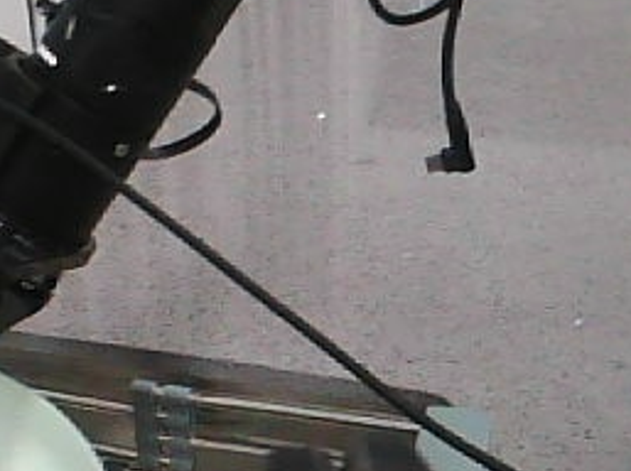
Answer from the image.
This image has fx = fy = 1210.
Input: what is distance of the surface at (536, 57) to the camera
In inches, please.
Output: 44.8 inches
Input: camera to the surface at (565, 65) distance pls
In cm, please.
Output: 112.2 centimetres
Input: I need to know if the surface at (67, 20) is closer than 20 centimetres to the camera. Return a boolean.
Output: false
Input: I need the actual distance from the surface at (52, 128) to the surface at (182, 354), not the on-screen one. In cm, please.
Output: 31.3 centimetres
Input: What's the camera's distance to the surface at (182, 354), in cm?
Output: 71.8 centimetres
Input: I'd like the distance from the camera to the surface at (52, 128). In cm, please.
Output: 42.6 centimetres
